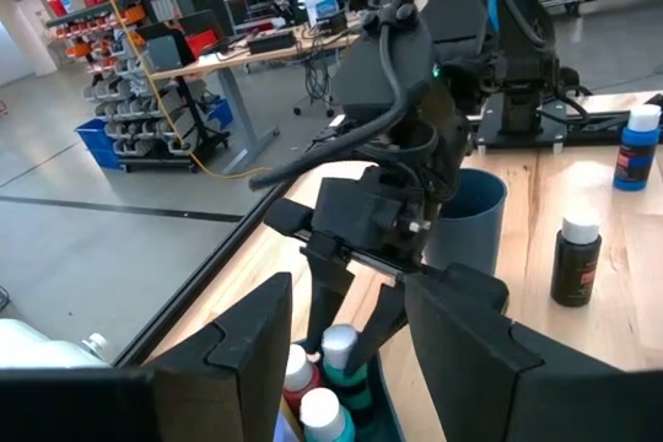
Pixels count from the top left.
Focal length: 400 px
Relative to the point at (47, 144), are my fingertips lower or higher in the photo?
lower

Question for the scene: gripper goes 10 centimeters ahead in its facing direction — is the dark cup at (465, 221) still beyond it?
yes

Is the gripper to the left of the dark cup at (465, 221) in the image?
yes

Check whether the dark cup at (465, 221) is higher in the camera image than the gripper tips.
yes

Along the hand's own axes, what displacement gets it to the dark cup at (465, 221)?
11.9 centimeters to the right, 5.9 centimeters down and 22.6 centimeters forward

